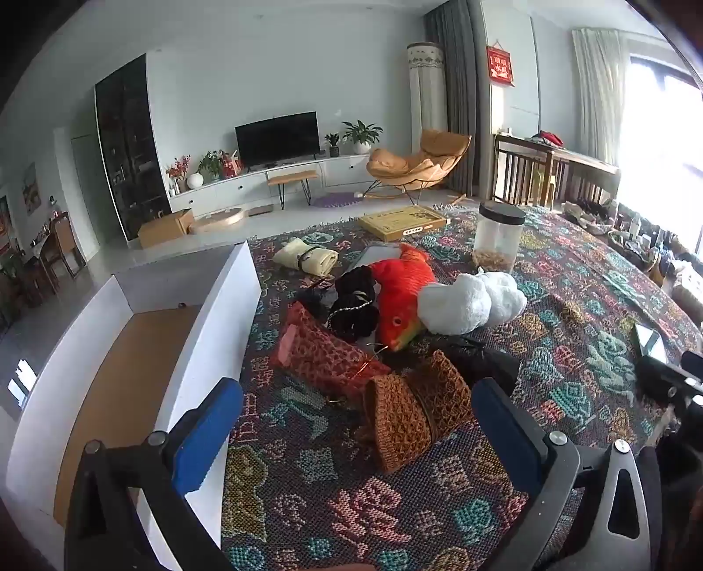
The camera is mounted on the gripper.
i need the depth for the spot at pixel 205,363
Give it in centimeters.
Looks like 22.6 cm.
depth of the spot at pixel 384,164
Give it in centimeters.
208.1 cm from the camera.
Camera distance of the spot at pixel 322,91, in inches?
Looks like 88.1 in.
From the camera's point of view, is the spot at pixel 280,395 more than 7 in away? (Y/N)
Y
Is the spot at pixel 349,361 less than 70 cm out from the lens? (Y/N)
Y
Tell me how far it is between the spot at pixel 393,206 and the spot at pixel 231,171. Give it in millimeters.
That's roughly 1776 mm.
